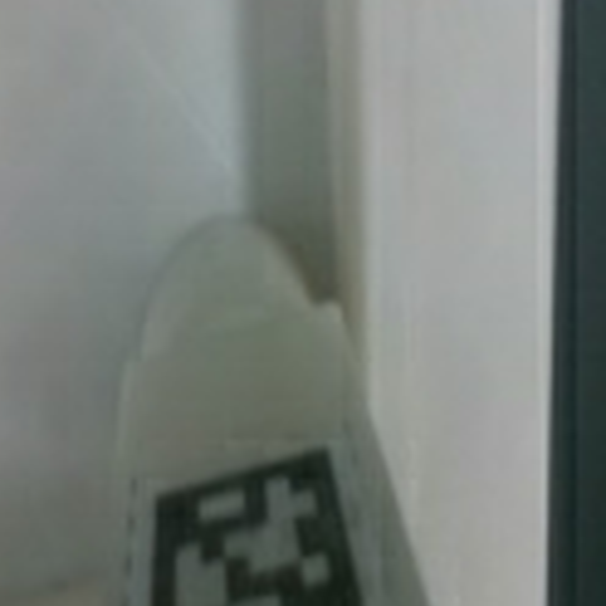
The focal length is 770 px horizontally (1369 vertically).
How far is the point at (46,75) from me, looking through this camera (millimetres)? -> The depth is 121 millimetres.
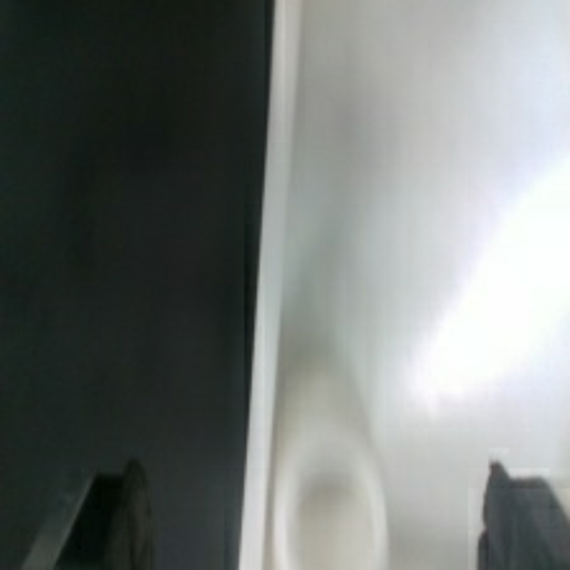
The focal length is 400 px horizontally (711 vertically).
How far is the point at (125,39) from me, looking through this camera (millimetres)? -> The depth is 147 millimetres.
